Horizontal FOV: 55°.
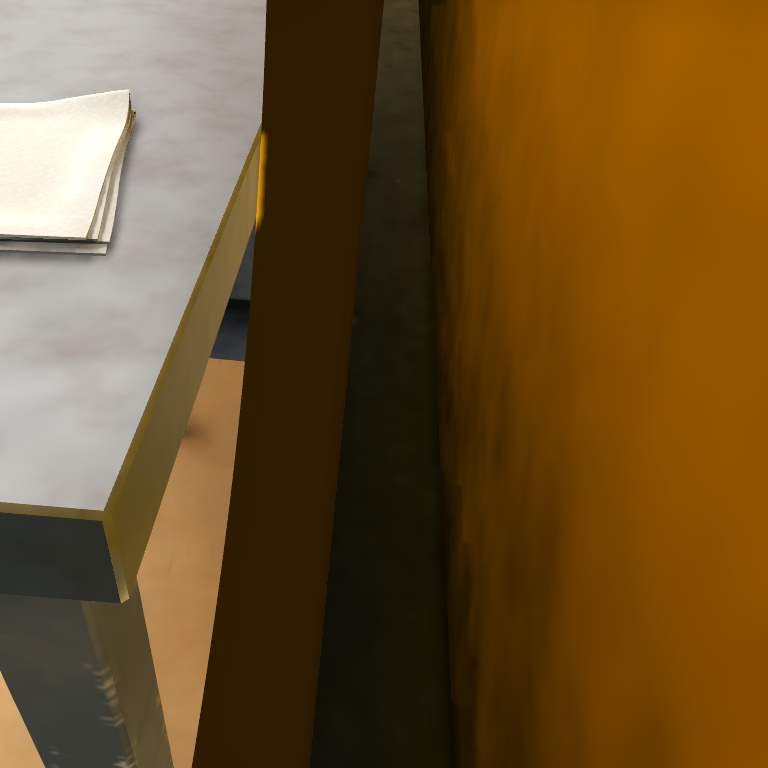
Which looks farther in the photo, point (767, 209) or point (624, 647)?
point (624, 647)

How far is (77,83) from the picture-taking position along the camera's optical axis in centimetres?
44.3

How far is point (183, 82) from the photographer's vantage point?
0.462 metres

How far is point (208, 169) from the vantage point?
373 mm

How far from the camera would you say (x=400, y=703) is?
1.076 meters

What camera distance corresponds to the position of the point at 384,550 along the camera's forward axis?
1.281 meters

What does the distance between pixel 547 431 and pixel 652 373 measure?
240mm

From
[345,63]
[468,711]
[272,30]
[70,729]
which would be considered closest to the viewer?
[272,30]

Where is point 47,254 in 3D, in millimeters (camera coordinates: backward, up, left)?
(-299, 53, 138)

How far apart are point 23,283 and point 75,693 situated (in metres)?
0.187

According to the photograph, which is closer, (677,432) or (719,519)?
(719,519)

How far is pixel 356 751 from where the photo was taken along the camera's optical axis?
1.017 meters

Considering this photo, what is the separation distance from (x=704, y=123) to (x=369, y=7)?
36.3 cm

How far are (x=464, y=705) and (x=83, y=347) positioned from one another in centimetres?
88.2

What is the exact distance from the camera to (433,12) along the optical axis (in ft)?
9.531

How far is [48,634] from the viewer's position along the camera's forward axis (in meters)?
0.301

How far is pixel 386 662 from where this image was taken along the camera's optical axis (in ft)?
3.682

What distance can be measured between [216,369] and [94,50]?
2.618 ft

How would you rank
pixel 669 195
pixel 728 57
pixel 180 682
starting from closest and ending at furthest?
pixel 728 57, pixel 669 195, pixel 180 682

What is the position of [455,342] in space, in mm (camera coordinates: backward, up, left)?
(-1404, 80, -137)

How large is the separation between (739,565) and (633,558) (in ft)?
0.422

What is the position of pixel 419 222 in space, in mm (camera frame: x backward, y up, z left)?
(-2214, 489, -107)

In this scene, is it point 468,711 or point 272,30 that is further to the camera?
point 468,711
